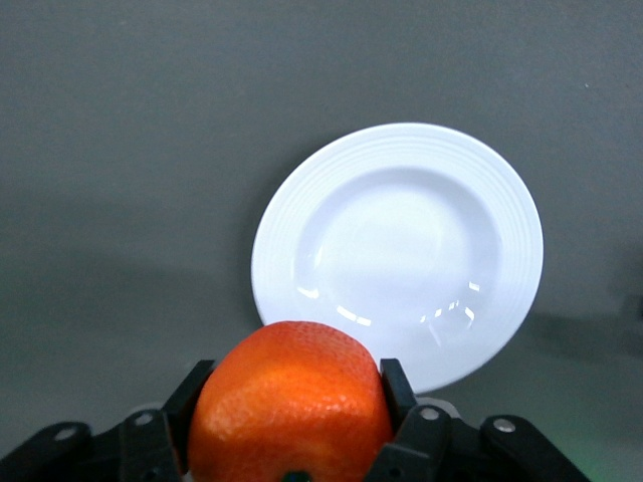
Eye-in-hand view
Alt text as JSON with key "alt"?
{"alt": "A black gripper holding an orange near a white plate on a grey surface"}
which one closer to camera, the spot at pixel (318, 203) or the spot at pixel (334, 466)?
The spot at pixel (334, 466).
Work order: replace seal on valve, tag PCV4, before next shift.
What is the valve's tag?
The valve's tag is PCV4.
What's the distance from my viewpoint to the spot at pixel (131, 176)?
The spot at pixel (131, 176) sits about 299 millimeters away.
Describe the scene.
A black gripper at the bottom of the view holds an orange fruit. Beyond it, a round white plate with a ridged rim sits on a plain grey surface. Bright light reflects off the plate's glossy centre.
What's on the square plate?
The plate is round, and looks empty.
which one is more distant the orange at (289, 402) or the spot at pixel (160, 286)
It's the spot at pixel (160, 286).
From this vantage point, how far off is the spot at pixel (146, 154)?
295 millimeters.
